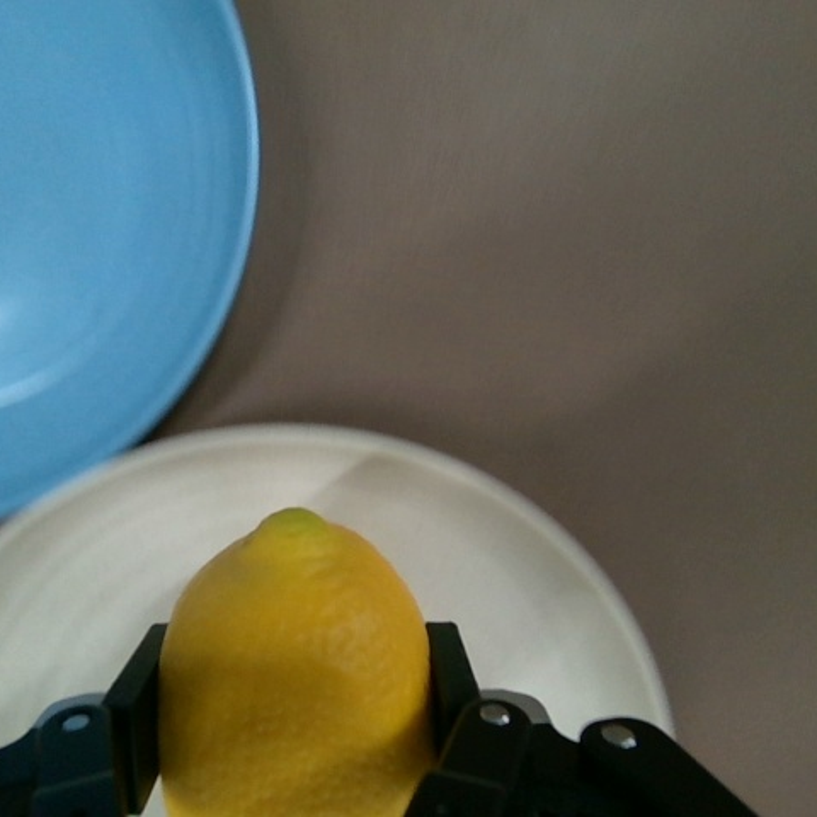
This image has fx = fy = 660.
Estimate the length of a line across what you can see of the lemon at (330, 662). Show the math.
Actual span ≈ 5.4 cm
Edges: (160, 662), (428, 662)
Span in the image = 428 - 160 = 268 px
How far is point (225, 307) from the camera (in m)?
0.174
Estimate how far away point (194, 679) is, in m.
0.125
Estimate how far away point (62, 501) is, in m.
0.168
